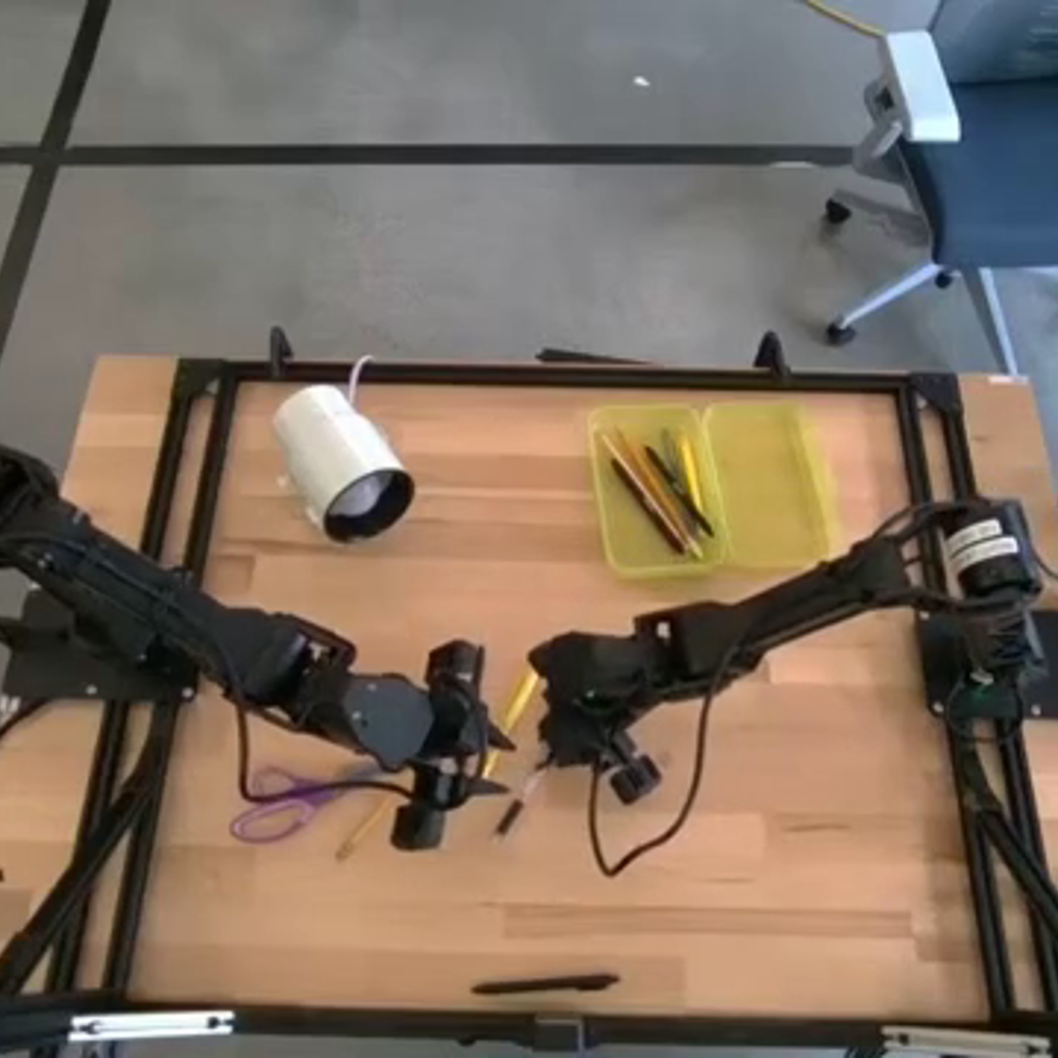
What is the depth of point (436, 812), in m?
0.769
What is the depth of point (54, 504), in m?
0.669
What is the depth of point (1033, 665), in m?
0.916
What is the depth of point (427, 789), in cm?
80.0
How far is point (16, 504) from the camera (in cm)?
71.4
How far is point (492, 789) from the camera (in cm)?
83.5
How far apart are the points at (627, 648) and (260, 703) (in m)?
0.318
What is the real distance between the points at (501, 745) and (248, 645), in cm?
26.4
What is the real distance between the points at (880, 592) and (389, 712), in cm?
37.8
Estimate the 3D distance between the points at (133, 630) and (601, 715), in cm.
45.5
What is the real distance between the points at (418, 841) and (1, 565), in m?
0.380
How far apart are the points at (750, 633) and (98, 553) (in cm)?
51.4
